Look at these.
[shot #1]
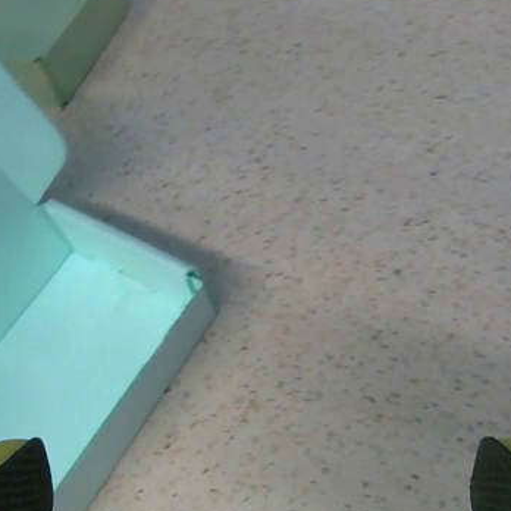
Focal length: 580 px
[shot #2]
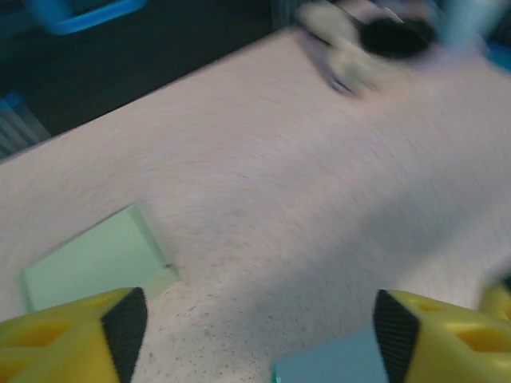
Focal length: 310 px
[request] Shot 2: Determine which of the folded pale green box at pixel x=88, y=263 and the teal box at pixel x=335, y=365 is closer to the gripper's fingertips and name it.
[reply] the teal box
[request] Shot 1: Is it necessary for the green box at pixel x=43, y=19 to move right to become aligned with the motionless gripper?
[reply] yes
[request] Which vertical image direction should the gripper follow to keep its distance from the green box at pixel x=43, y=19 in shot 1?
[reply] down
